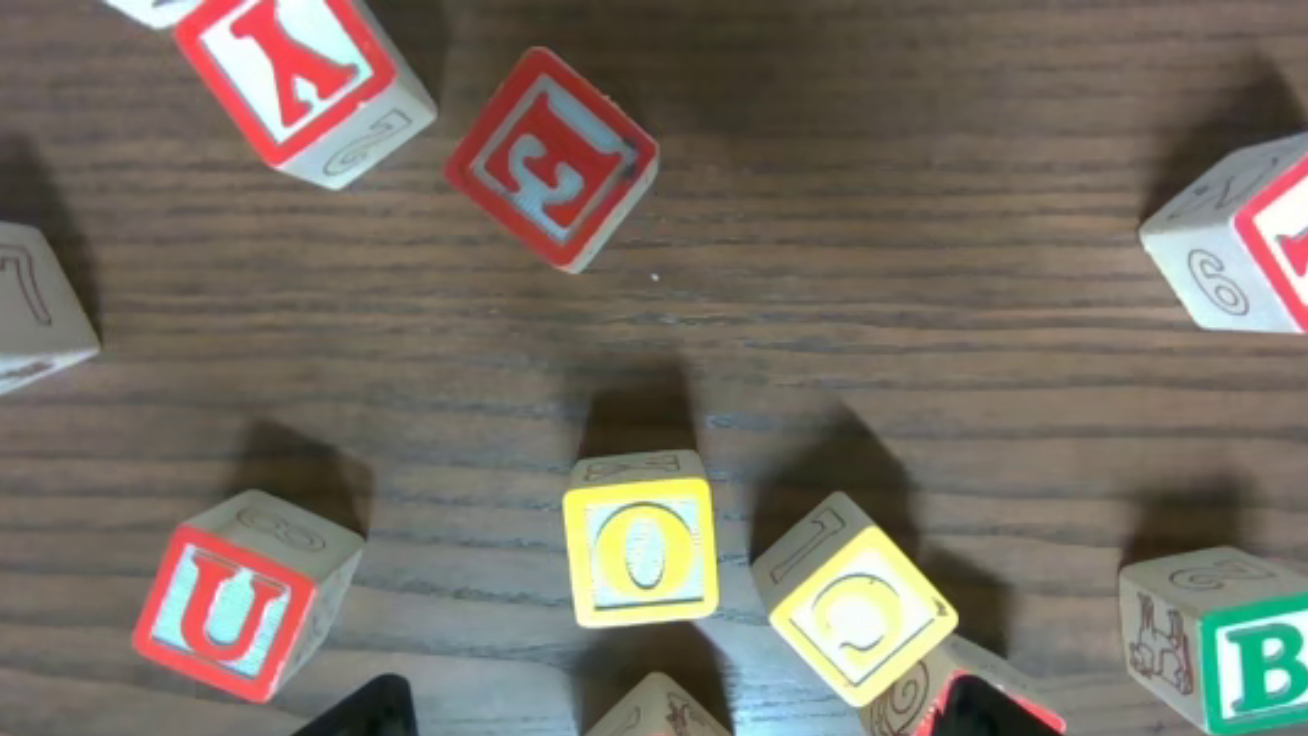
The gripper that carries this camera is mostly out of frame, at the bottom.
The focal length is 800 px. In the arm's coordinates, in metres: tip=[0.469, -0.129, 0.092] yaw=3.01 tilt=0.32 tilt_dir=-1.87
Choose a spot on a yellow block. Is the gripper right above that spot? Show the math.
Yellow block: pixel (634, 502)
Going straight down, the gripper lands at: (647, 562)
Gap right in the picture ≈ -0.003 m
Gap up in the picture ≈ 0.013 m
Picture right, in the arm's axes = (cos(yaw), sin(yaw)) = (cos(3.01), sin(3.01)) = (-0.991, 0.131)
Picture up, in the arm's axes = (-sin(yaw), cos(yaw)) = (-0.131, -0.991)
Move = gap right × picture right + gap up × picture up = -0.003 × (-0.991, 0.131) + 0.013 × (-0.131, -0.991) = (0.001, -0.013) m
New position = tip + move = (0.469, -0.129) + (0.001, -0.013) = (0.470, -0.142) m
Length of the move = √(0.001² + (-0.013)²) = 0.013 m
Lined up (within 0.02 m)? 0.013 < 0.02, so yes
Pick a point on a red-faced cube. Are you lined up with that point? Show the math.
Red-faced cube: pixel (260, 563)
Going straight down, the gripper lands at: (647, 562)
Gap right in the picture ≈ -0.077 m
Gap up in the picture ≈ 0.000 m
Picture right, in the arm's axes = (cos(yaw), sin(yaw)) = (cos(3.01), sin(3.01)) = (-0.991, 0.131)
Picture up, in the arm's axes = (-sin(yaw), cos(yaw)) = (-0.131, -0.991)
Move = gap right × picture right + gap up × picture up = -0.077 × (-0.991, 0.131) + 0.000 × (-0.131, -0.991) = (0.076, -0.010) m
New position = tip + move = (0.469, -0.129) + (0.076, -0.010) = (0.545, -0.139) m
Length of the move = √(0.076² + (-0.010)²) = 0.077 m
Lined up (within 0.02 m)? 0.077 ≥ 0.02, so no
